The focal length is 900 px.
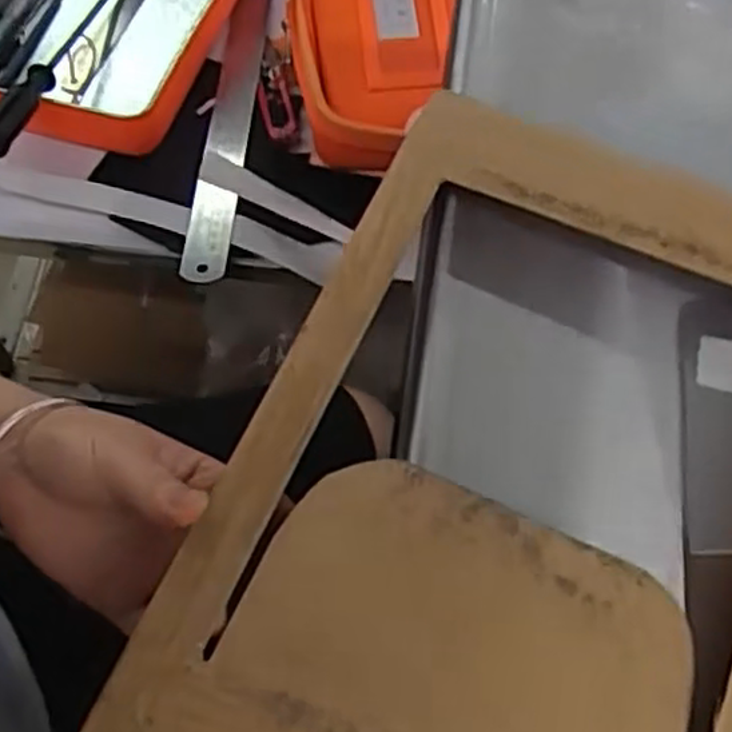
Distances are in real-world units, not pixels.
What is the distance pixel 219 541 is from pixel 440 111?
0.692 ft

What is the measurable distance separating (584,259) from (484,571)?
151 millimetres

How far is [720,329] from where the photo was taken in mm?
380

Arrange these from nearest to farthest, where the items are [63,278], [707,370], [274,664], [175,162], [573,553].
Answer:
1. [274,664]
2. [573,553]
3. [707,370]
4. [175,162]
5. [63,278]

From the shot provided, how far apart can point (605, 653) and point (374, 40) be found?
0.508 metres

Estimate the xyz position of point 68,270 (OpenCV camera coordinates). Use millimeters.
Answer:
(-291, -93, 855)

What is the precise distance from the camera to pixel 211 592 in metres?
0.299

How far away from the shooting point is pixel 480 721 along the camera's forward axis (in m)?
0.287

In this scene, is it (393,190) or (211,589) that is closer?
(211,589)

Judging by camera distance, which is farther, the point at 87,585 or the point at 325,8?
the point at 325,8

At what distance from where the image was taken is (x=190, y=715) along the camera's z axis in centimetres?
28.0

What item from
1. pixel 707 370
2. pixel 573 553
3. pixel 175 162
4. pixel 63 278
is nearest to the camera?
pixel 573 553

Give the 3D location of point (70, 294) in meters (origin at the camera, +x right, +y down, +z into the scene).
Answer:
(-0.291, -0.070, 0.861)

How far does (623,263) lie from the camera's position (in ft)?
1.279

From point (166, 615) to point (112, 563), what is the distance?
0.063 meters

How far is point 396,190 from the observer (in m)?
0.380

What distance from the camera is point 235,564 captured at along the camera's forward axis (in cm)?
30.4

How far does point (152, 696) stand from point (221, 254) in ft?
1.250

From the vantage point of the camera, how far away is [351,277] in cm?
36.7

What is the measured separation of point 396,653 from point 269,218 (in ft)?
1.326

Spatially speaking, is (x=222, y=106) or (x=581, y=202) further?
(x=222, y=106)

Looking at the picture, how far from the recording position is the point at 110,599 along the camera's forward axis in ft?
1.147

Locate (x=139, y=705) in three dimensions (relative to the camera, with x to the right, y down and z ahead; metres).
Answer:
(-0.073, 0.109, 0.280)
